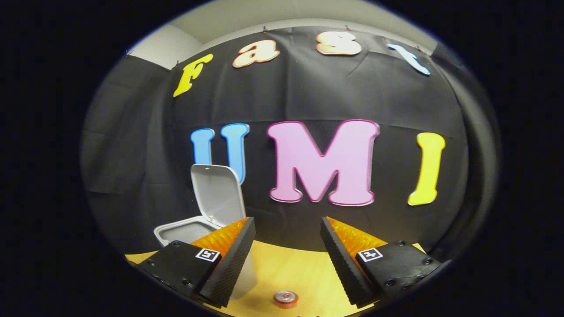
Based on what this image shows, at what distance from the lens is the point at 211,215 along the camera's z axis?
0.314m

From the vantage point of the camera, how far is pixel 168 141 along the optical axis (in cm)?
52.7

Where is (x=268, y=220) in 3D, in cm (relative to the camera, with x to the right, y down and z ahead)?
(-5.3, 26.9, 49.0)

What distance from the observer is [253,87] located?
48.2cm

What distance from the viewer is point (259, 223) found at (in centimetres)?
50.5

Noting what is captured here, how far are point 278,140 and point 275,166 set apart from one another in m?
0.093

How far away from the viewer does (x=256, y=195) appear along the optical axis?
488 millimetres

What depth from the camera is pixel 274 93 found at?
45.4 centimetres

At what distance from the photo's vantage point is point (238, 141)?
489 millimetres

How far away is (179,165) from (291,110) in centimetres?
57.8

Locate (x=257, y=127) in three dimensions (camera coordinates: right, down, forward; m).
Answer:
(-0.085, -0.122, 0.468)

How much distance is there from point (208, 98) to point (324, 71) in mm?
494

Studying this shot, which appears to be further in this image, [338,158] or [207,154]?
[207,154]

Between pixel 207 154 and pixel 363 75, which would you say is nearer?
pixel 363 75

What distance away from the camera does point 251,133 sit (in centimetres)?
47.5

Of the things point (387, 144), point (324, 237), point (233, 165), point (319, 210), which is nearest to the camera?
point (324, 237)

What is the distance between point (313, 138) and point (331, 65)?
34.4 cm

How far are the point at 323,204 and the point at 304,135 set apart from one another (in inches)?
9.82

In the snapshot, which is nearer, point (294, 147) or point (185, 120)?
point (294, 147)

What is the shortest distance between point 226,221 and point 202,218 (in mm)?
115

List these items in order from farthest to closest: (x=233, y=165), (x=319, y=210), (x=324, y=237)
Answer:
(x=233, y=165), (x=319, y=210), (x=324, y=237)

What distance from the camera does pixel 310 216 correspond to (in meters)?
0.430

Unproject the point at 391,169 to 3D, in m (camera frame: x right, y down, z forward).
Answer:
(0.327, 0.034, 0.329)
